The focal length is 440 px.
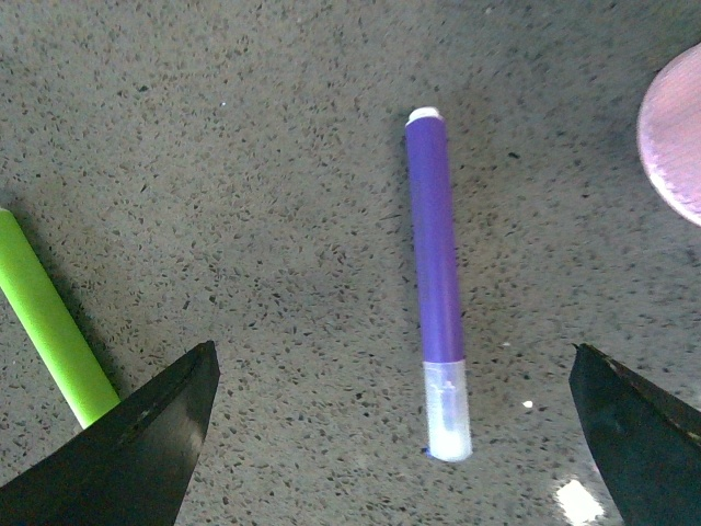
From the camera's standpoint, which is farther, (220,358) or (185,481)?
(220,358)

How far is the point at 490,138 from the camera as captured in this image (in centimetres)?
17.6

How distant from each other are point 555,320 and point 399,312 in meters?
0.060

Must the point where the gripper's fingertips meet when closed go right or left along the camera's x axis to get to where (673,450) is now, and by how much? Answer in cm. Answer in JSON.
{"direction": "right", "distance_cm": 4.5}

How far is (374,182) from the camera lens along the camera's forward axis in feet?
0.578

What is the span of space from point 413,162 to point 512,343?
0.079 metres

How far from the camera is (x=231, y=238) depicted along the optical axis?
17.6 centimetres

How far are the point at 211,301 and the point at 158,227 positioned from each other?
3.8cm

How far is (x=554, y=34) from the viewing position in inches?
7.02

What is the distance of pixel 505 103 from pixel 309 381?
0.137 metres

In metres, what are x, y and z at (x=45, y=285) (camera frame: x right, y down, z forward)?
(-0.120, 0.006, 0.171)

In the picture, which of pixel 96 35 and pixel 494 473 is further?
pixel 96 35

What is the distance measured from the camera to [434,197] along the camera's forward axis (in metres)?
0.164

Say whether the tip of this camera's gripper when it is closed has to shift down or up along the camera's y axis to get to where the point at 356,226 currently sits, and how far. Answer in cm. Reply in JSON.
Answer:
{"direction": "up", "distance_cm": 3.9}

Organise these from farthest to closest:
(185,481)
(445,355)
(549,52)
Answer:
(549,52), (445,355), (185,481)

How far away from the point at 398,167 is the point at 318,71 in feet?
0.173

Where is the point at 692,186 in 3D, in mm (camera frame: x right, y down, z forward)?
(121, -29, 153)

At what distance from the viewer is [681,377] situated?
0.537ft

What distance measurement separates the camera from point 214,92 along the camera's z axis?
182 millimetres

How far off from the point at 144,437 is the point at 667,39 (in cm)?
22.8

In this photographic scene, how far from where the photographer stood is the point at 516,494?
163 millimetres

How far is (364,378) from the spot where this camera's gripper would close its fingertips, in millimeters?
71

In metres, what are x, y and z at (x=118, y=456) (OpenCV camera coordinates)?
(-0.035, 0.028, 0.065)

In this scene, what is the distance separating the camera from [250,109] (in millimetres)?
181

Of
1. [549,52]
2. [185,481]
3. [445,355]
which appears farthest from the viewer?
[549,52]

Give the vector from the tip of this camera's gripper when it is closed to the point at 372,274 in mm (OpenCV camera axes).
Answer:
(0, -19, 71)
